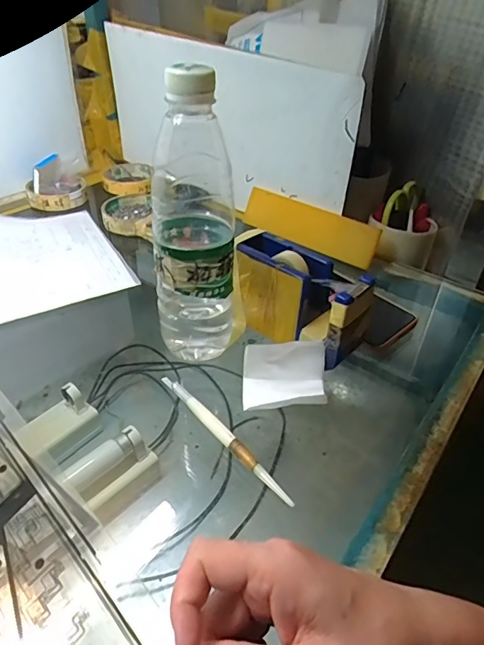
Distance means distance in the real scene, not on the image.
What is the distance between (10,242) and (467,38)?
1.902ft

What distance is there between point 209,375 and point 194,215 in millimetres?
302

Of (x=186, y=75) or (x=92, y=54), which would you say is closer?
(x=186, y=75)

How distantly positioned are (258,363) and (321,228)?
25.9cm

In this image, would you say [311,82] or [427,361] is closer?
[311,82]

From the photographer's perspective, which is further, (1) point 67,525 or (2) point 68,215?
(2) point 68,215

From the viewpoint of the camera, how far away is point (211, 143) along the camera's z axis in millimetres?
327

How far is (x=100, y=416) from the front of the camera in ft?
1.851

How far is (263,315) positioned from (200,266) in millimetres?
103

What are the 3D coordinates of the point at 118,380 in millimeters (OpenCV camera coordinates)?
(-163, 77, 596)

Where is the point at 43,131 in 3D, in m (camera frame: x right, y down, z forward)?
(-0.294, -0.284, 0.668)

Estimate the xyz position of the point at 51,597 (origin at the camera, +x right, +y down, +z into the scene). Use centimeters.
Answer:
(-10.2, 14.8, 24.2)

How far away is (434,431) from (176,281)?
233 mm

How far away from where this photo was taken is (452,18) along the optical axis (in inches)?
19.89

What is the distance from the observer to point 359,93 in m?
0.469

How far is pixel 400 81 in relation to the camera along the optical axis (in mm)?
575

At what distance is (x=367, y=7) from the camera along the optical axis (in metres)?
0.535

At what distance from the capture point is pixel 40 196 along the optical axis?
2.093ft

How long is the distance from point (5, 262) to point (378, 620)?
505 millimetres

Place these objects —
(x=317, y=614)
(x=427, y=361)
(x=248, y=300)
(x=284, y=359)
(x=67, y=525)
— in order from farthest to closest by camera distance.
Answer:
(x=427, y=361), (x=248, y=300), (x=284, y=359), (x=67, y=525), (x=317, y=614)

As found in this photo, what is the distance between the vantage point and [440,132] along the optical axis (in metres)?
0.560

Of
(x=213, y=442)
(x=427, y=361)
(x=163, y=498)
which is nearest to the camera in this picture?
(x=163, y=498)

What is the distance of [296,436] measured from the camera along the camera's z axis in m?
0.553
